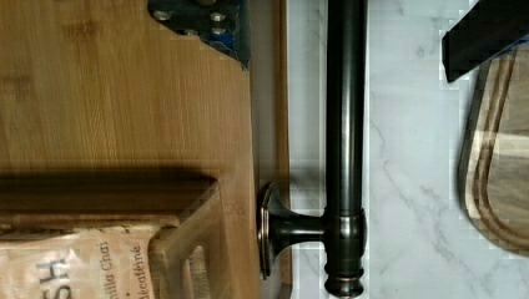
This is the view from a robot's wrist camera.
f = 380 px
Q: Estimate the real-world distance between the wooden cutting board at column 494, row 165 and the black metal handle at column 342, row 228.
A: 12.7 cm.
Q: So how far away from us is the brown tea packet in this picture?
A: 16.0 cm.
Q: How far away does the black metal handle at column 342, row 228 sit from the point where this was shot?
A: 22.8 cm.
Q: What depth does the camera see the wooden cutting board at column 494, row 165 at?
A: 27.1 cm.
